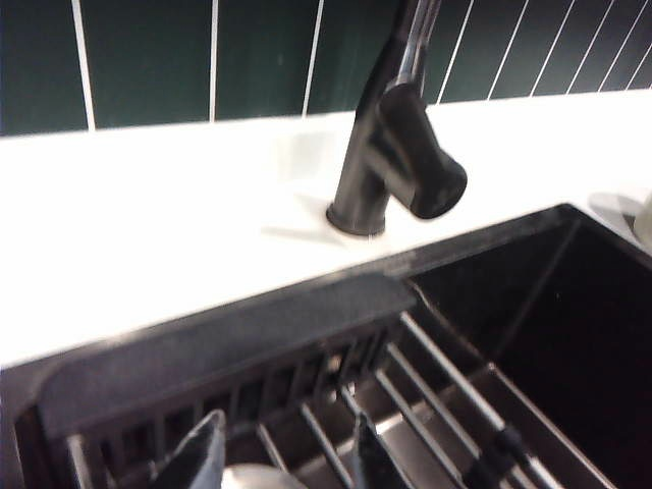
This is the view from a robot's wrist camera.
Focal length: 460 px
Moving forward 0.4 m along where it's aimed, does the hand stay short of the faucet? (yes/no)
no
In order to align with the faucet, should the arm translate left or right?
right
